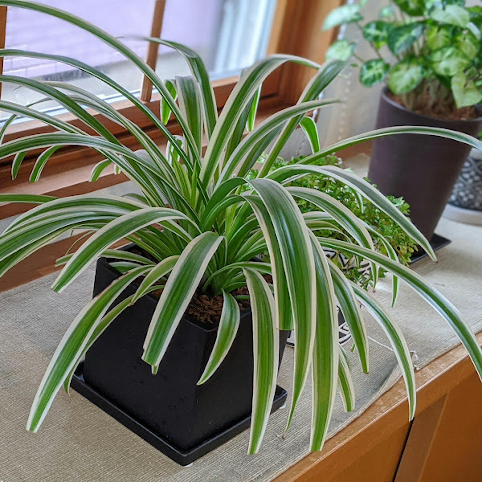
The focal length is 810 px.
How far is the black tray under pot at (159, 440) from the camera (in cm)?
96.9
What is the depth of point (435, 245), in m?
1.584
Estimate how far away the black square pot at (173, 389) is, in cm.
91.8
